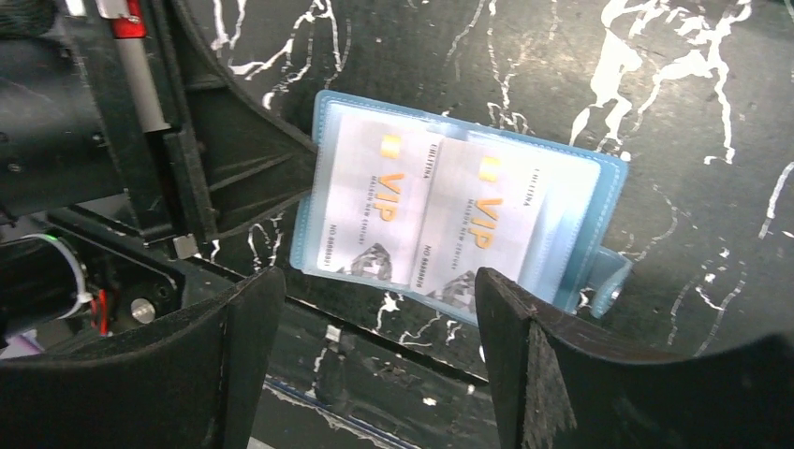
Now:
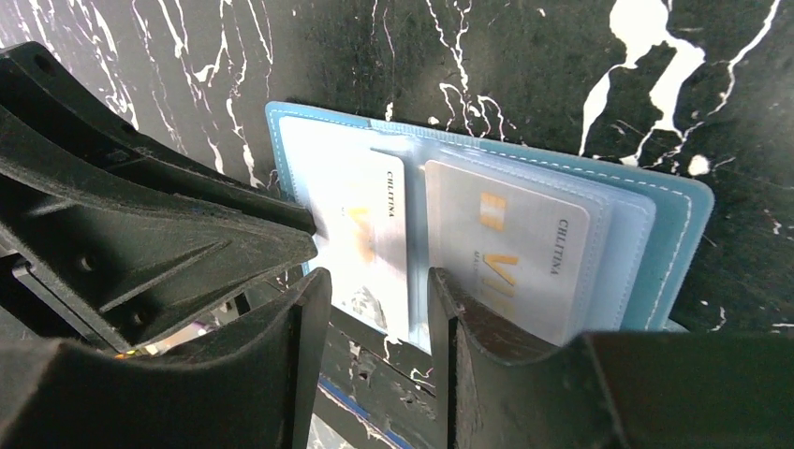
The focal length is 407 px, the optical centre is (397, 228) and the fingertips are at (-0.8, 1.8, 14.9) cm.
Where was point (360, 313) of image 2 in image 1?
[361, 275]
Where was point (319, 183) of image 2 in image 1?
[360, 156]
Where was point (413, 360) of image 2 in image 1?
[407, 321]
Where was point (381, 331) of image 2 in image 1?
[382, 288]
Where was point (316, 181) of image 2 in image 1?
[357, 154]
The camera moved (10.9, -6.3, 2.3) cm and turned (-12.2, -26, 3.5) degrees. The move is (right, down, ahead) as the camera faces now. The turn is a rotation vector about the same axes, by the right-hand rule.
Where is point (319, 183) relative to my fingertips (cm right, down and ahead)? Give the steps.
Same point in image 1: (360, 156)
Lens distortion: small
Corrected for the turn = (360, 156) rotated by (12.2, 26, -3.5) degrees = (548, 49)
Shift in x = 548 − 319 = 229 px
Pixels from centre = 548 − 397 = 151 px
Depth = (focal length × move right − pixels from centre × move ahead) ÷ shift = (407 × 10.9 − 151 × 2.3) ÷ 229 = (4436.3 − 347.3) ÷ 229 = 4089 ÷ 229 = 17.9 cm
Right of the camera = (x − centre x) × depth ÷ focal length = (319 − 397) × 17.9 ÷ 407 = -3.4 cm
Down from the camera = (y − centre y) × depth ÷ focal length = (183 − 228) × 17.9 ÷ 407 = -2.0 cm
From the fingertips = (right, down, depth) − fingertips = (-3.4, -2.0, 17.9) − (-0.8, 1.8, 14.9) = (-2.6, -3.8, 3.0) cm
Is that point where the fingertips would close? no
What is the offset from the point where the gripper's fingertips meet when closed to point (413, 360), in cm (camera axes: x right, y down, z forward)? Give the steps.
Same point in image 1: (407, 321)
Lens distortion: small
Corrected for the turn = (407, 321) rotated by (12.2, 26, -3.5) degrees = (609, 230)
Shift in x = 609 − 413 = 196 px
Pixels from centre = 609 − 397 = 212 px
Depth = (focal length × move right − pixels from centre × move ahead) ÷ shift = (407 × 10.9 − 212 × 2.3) ÷ 196 = (4436.3 − 487.6) ÷ 196 = 3948.7 ÷ 196 = 20.1 cm
Right of the camera = (x − centre x) × depth ÷ focal length = (413 − 397) × 20.1 ÷ 407 = 0.8 cm
Down from the camera = (y − centre y) × depth ÷ focal length = (360 − 228) × 20.1 ÷ 407 = 6.5 cm
From the fingertips = (right, down, depth) − fingertips = (0.8, 6.5, 20.1) − (-0.8, 1.8, 14.9) = (1.6, 4.7, 5.2) cm
Is that point where the fingertips would close? no
